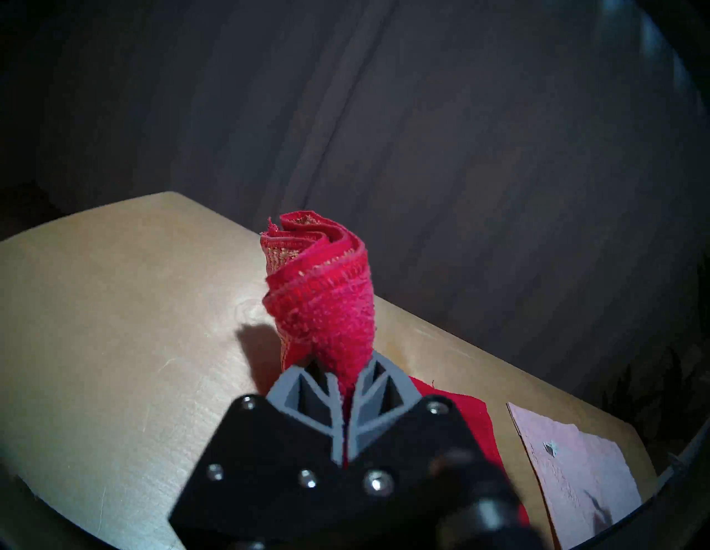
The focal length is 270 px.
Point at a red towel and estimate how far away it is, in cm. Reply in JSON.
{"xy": [326, 308], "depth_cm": 9.8}
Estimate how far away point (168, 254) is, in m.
0.302
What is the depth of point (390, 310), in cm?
44.3
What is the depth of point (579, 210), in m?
0.814
